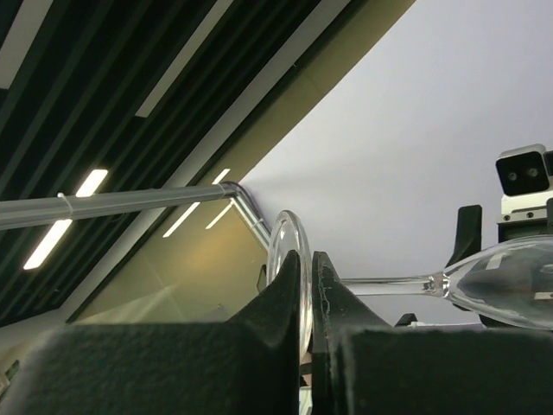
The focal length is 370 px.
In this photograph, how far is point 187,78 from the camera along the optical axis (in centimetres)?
226.0

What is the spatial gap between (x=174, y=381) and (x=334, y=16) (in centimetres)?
260.7

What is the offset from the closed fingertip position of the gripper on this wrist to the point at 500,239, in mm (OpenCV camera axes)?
(207, 11, 198)

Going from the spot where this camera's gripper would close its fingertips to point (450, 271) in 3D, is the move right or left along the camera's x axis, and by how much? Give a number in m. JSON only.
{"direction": "right", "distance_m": 0.126}

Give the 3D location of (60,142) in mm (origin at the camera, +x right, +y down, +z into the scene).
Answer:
(-1142, -346, 2085)

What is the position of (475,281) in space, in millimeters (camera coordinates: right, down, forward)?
(154, 57, 274)

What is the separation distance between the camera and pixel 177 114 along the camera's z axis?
2.479m

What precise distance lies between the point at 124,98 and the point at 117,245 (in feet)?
5.739

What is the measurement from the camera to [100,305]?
389.1cm

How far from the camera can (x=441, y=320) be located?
31.19 inches

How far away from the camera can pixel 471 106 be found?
723 mm

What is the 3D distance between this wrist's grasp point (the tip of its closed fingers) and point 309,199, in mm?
792

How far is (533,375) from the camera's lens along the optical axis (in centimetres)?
2.9

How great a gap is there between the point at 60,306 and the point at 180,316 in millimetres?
1440

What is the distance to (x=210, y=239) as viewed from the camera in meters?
3.091

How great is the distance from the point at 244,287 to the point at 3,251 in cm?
164.3

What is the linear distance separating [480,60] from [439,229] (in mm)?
350

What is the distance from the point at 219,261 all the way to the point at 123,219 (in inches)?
35.08

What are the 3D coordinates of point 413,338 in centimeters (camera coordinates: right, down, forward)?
(1.2, 1.2, 3.2)

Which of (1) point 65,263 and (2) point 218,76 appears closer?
(2) point 218,76

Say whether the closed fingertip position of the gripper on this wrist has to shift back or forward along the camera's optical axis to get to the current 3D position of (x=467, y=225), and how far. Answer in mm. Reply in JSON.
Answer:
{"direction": "forward", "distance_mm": 193}

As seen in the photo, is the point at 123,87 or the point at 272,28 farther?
the point at 272,28

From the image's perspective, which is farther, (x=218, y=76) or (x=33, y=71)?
(x=218, y=76)

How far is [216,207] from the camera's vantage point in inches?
119.62

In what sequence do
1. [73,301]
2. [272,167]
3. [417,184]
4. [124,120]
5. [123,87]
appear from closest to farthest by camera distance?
[417,184]
[272,167]
[123,87]
[124,120]
[73,301]

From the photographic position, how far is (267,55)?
8.171 feet

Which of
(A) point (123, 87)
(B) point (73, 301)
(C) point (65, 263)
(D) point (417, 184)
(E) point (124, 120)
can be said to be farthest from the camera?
(B) point (73, 301)
